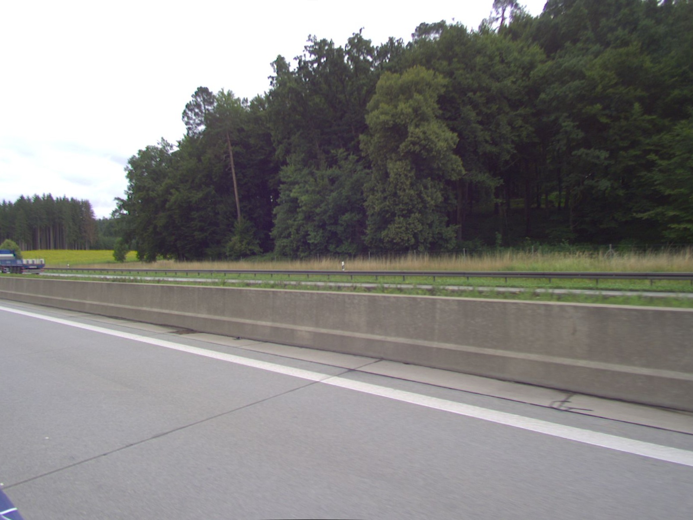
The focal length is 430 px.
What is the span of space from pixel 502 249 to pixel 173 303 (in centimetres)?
4197

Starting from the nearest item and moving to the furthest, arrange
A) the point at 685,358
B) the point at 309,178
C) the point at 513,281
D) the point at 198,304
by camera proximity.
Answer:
the point at 685,358 → the point at 198,304 → the point at 513,281 → the point at 309,178

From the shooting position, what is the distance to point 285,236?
50731 millimetres

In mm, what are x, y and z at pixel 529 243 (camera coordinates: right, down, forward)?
(23032, -2020, 56664)

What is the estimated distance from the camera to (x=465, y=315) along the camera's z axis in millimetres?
5886

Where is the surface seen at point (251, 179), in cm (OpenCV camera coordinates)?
(-1641, -1348, 7331)

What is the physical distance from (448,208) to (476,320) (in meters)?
41.0

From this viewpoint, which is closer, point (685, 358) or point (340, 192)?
point (685, 358)

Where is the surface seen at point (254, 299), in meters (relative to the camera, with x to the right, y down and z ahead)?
(-1.84, 0.76, 8.43)

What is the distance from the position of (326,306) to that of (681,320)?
14.8 feet

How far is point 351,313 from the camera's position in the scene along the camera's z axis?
22.7 ft

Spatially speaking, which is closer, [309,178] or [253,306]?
[253,306]

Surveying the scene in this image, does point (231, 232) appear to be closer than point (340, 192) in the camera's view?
No

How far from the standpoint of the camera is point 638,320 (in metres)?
4.75

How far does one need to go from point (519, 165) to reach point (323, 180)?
2346 cm

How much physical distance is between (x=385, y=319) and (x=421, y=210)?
34407mm

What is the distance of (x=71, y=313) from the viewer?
44.5 ft

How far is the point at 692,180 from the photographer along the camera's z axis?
43.4 m

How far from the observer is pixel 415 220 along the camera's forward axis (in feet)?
129

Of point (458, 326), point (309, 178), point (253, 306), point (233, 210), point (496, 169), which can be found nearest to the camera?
point (458, 326)

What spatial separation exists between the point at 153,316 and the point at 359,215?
3692 cm

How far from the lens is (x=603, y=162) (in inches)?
1718

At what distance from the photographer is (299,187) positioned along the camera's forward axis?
49732mm
